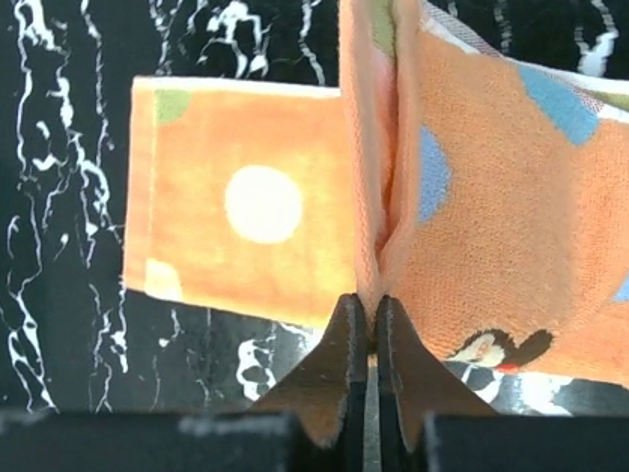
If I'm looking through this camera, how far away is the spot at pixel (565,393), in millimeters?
296

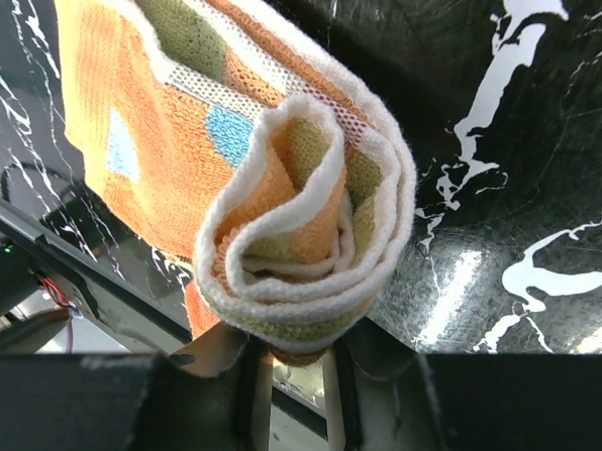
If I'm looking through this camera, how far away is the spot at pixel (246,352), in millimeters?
85

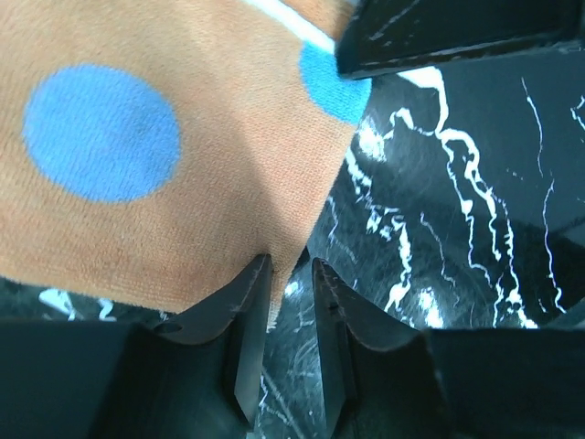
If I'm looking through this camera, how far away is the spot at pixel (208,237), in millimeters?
132

